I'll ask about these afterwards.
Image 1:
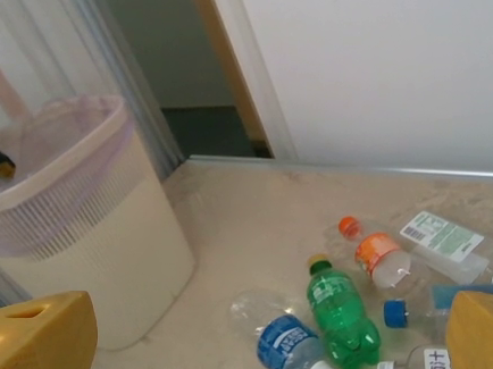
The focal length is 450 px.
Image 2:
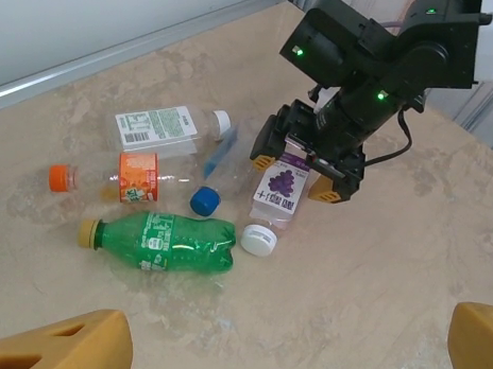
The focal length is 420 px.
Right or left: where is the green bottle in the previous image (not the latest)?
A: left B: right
B
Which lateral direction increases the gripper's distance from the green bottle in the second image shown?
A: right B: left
A
